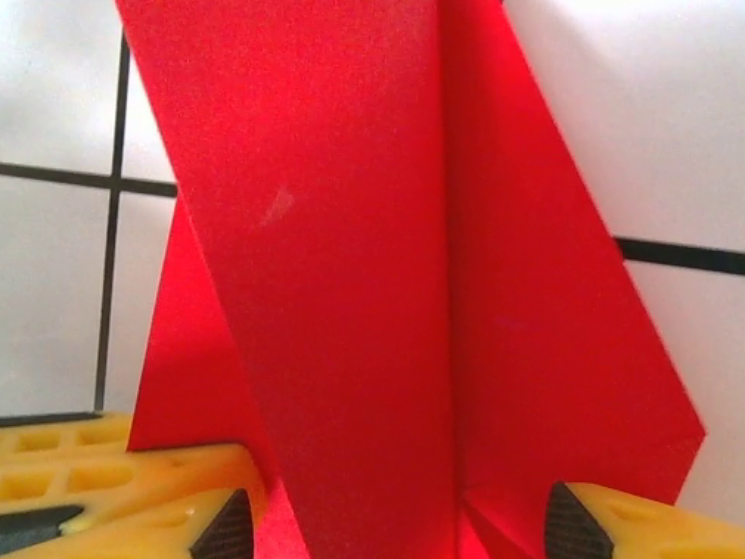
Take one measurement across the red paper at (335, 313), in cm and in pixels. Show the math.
Real span ~ 8.7 cm
Endpoints: (150, 338), (626, 276)
Span in pixels = sqrt((626 - 150)**2 + (338 - 276)**2) = 480 px
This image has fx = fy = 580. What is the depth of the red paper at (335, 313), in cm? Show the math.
Depth = focal length * real span / span in pixels = 580 * 8.7 / 480 = 10.5 cm
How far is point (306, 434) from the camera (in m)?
0.093
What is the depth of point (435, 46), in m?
0.103
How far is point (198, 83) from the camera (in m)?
0.076
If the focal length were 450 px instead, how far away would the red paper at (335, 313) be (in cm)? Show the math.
Depth = focal length * real span / span in pixels = 450 * 8.7 / 480 = 8.2 cm
